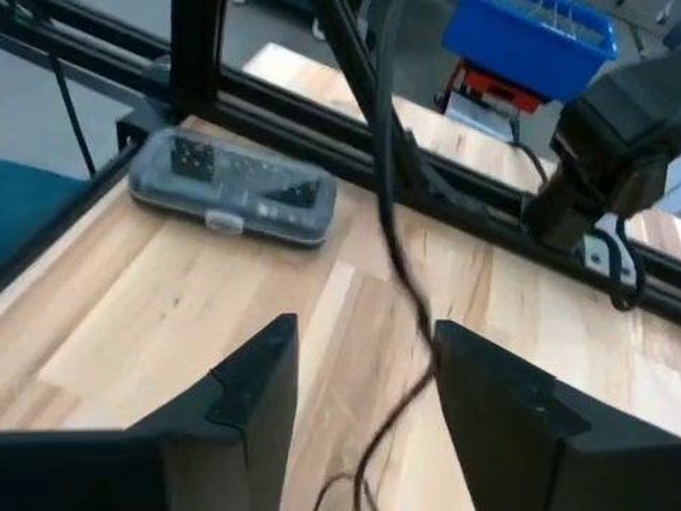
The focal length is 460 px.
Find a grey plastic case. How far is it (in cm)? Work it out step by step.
Pixel: (227, 200)
Edge pixels: (132, 161), (332, 214)
Span in pixels = sqrt((332 - 132)^2 + (214 - 161)^2) = 207 px
Actual span ≈ 15.6 cm
Distance from the camera = focal length * actual span / span in pixels = 460 * 15.6 / 207 = 34.7 cm
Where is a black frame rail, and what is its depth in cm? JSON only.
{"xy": [207, 91], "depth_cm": 41.9}
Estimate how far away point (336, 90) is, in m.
0.526
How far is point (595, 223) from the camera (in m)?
0.389
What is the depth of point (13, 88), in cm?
142.7
